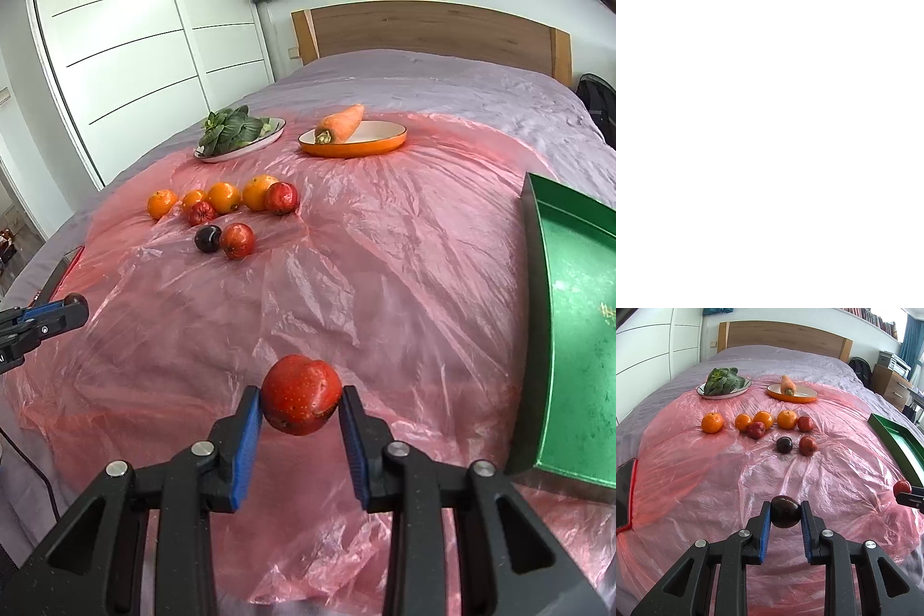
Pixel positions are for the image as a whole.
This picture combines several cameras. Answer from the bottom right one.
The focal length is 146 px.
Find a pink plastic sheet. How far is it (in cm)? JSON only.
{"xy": [807, 474], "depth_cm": 21.2}
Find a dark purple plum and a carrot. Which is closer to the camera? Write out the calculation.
Dark purple plum: at (785, 511), depth: about 11.0 cm
Carrot: at (792, 392), depth: about 39.0 cm
Depths: 11.0 < 39.0
Answer: dark purple plum
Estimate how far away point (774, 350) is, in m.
1.028
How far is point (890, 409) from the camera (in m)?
0.643
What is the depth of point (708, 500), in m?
0.159
